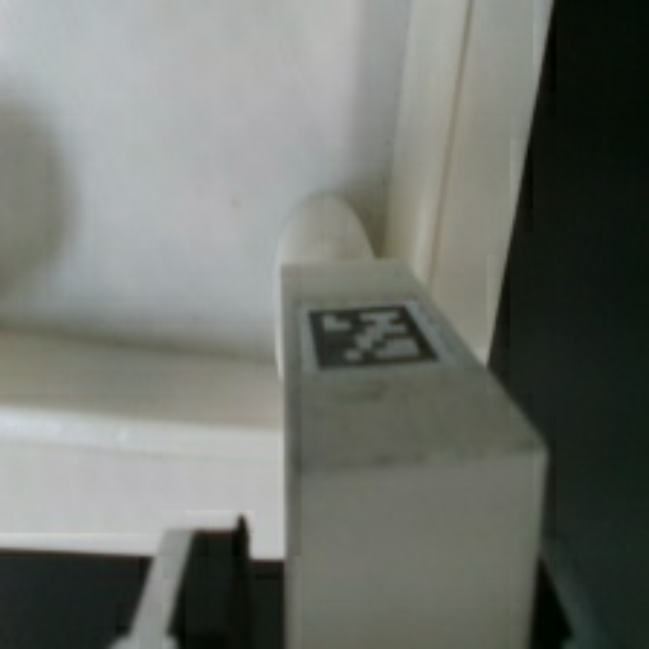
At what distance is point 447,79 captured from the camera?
0.12 m

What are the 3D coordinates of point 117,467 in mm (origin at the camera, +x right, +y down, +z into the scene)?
(-61, 24, 133)

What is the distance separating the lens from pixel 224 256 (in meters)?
0.15

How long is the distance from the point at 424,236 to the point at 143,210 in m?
0.08

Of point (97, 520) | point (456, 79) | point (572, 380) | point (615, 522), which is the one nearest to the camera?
point (456, 79)

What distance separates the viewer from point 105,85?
0.13 meters

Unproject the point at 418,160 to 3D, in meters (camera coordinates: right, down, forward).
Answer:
(0.024, -0.024, 0.124)

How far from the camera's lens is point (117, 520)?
0.14m

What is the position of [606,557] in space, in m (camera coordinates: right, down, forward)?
(0.124, 0.060, 0.204)

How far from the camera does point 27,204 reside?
0.14 meters

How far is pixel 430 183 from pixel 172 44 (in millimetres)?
76

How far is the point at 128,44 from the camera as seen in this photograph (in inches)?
5.08

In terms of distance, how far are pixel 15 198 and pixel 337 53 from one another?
0.10 m

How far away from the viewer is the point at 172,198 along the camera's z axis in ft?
0.46

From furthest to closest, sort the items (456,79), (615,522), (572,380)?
1. (615,522)
2. (572,380)
3. (456,79)

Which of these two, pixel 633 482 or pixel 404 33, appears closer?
pixel 404 33

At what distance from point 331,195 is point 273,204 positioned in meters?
0.02

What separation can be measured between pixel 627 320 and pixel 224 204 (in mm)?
151

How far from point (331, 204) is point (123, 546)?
0.284 feet

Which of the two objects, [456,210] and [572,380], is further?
[572,380]

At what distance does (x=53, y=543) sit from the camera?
13.6cm

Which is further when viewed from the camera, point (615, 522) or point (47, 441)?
point (615, 522)

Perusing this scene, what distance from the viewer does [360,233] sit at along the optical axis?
143mm
